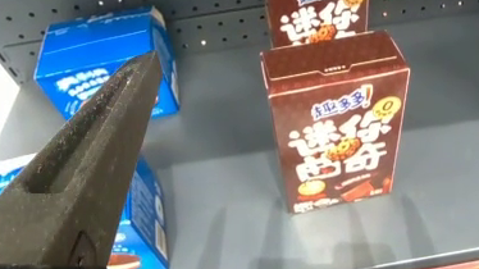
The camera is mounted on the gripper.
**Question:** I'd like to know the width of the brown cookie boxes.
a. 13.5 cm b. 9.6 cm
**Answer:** b.

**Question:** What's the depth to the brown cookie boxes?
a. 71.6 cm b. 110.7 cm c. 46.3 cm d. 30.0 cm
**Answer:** d.

